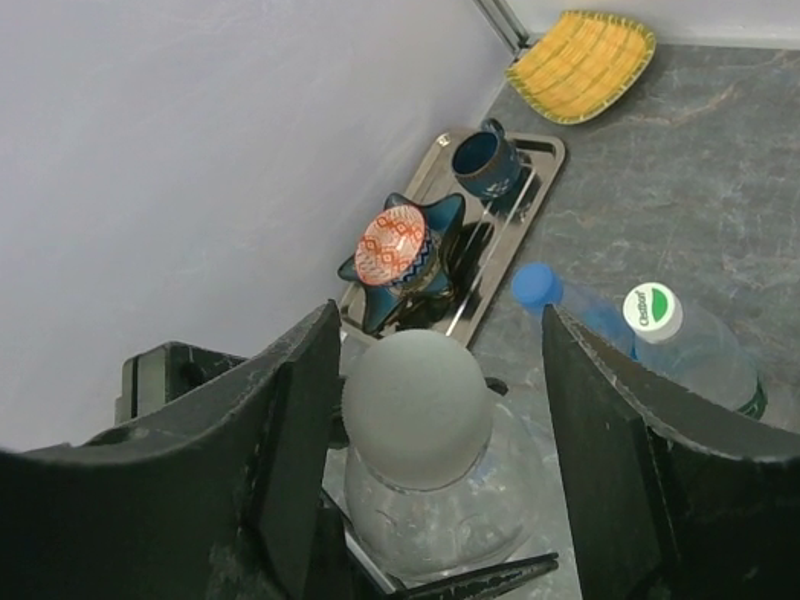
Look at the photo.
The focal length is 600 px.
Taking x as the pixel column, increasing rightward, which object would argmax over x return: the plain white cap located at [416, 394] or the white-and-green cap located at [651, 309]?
the white-and-green cap
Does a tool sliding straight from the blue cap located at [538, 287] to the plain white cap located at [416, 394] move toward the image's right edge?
no
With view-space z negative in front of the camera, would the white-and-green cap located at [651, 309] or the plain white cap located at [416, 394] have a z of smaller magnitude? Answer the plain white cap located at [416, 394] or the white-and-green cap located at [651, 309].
the plain white cap
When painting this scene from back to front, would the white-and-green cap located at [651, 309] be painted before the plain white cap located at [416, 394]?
yes
